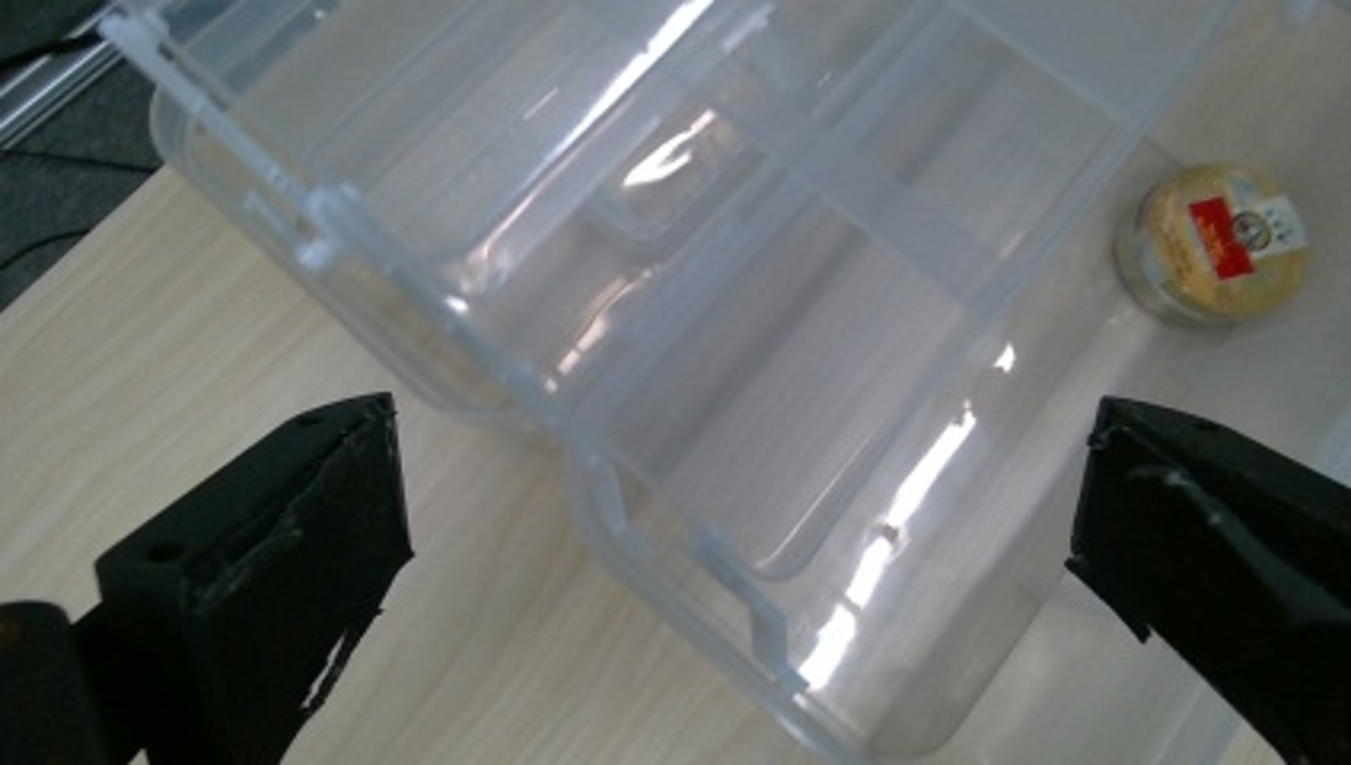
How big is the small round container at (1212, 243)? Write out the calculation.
Actual size ~ 7.0 cm
Edges: (1185, 170), (1235, 319)
Apparent size = sqrt((1235 - 1185)**2 + (319 - 170)**2) = 157 px
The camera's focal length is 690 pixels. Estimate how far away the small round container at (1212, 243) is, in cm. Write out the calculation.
Depth = focal length * actual size / apparent size = 690 * 7.0 / 157 = 30.8 cm
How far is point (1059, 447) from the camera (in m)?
0.305
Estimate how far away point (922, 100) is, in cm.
34.1
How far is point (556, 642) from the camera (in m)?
0.277
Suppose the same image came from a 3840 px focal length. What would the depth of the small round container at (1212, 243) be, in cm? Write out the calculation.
Depth = focal length * actual size / apparent size = 3840 * 7.0 / 157 = 171.2 cm
